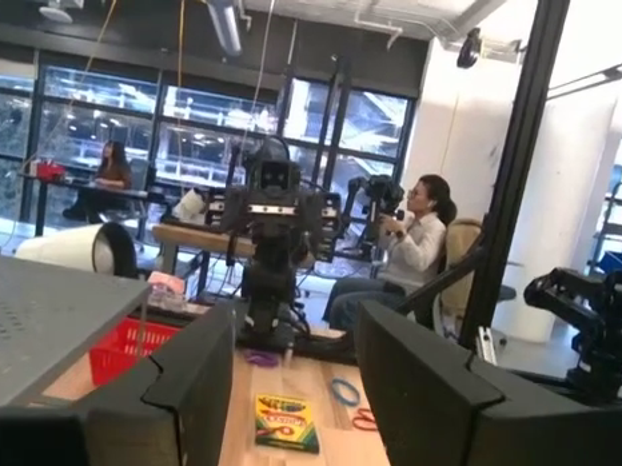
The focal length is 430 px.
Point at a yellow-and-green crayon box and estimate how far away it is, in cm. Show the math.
Location: (286, 429)
Edge pixels: (255, 418), (314, 427)
Apparent size = √((314 − 255)² + (427 − 418)²) = 60 px
Real size ≈ 6.9 cm
Distance = focal length × real size / apparent size = 430 × 6.9 / 60 = 49.5 cm
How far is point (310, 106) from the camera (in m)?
4.064
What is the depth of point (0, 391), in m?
0.210
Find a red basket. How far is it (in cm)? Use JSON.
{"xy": [114, 353], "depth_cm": 50.7}
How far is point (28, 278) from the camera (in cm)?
39.8
